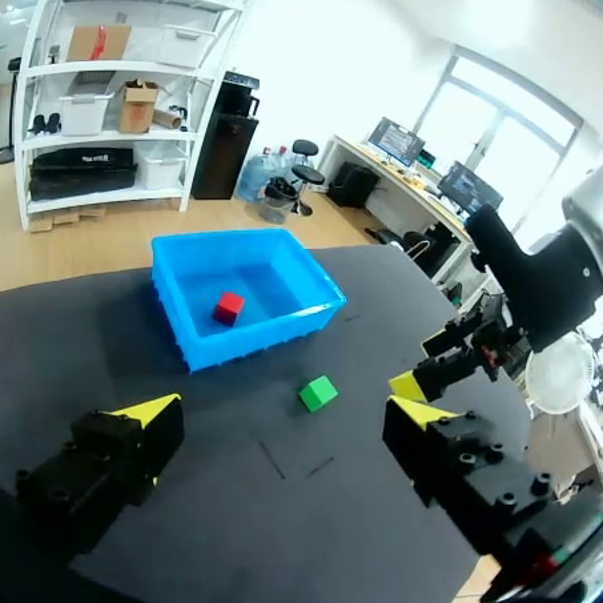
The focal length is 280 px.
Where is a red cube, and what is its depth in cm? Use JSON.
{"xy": [230, 305], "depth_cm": 35.0}
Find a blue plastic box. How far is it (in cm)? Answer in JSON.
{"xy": [262, 265], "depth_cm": 47.9}
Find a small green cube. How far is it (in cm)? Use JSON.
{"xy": [318, 392], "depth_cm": 31.4}
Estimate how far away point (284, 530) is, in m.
0.208
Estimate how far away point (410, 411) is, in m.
0.090
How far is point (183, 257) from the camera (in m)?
0.365
